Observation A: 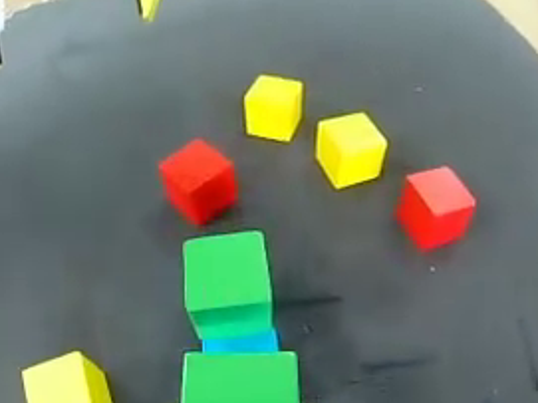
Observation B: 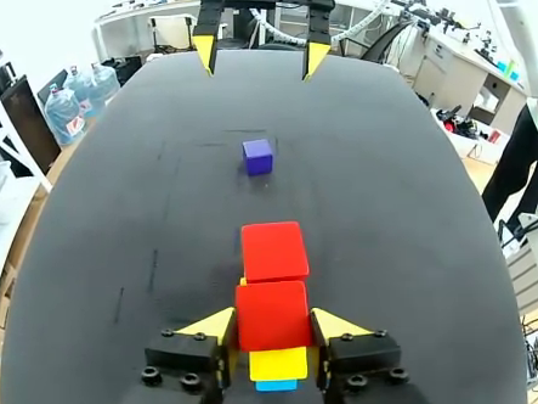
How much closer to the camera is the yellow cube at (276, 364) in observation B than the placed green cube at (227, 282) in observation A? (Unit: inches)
1.1 inches
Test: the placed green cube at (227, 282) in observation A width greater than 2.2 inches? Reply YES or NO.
NO
